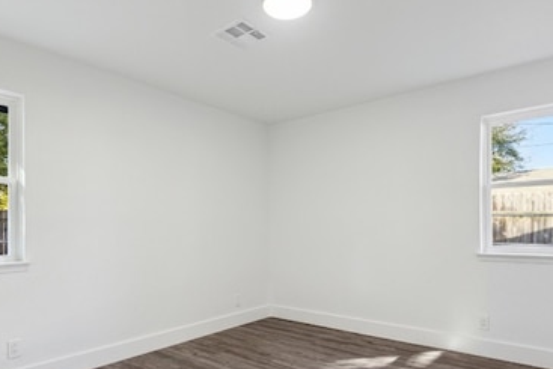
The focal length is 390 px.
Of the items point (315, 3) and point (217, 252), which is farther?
point (217, 252)

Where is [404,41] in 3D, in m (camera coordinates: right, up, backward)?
(0.96, 1.05, -3.11)

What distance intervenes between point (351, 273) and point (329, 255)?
37cm

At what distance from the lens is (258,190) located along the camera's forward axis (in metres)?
5.23

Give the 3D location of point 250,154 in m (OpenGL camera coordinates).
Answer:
(-0.35, 0.36, -5.16)

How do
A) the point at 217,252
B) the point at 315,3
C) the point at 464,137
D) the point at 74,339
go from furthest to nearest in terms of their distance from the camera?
the point at 217,252 → the point at 464,137 → the point at 74,339 → the point at 315,3

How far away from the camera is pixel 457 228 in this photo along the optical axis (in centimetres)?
378

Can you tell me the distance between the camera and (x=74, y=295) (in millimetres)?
3139

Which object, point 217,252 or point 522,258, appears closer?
point 522,258

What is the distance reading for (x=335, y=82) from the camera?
393cm

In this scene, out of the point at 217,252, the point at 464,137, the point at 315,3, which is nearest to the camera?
the point at 315,3

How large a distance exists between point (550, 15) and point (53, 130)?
3.74m

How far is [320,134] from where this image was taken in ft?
16.2

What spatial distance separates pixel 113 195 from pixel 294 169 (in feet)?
7.78

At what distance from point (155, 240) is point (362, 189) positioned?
236 centimetres

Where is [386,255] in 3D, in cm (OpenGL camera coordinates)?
(121, -80, -423)

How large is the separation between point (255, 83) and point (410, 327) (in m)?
2.96

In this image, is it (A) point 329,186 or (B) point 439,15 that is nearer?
(B) point 439,15

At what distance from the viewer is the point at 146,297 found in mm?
3689

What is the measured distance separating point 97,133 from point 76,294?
1.42 meters

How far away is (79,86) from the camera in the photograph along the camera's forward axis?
133 inches

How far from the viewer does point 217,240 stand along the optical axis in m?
4.55

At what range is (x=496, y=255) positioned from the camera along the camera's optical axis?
3513 millimetres
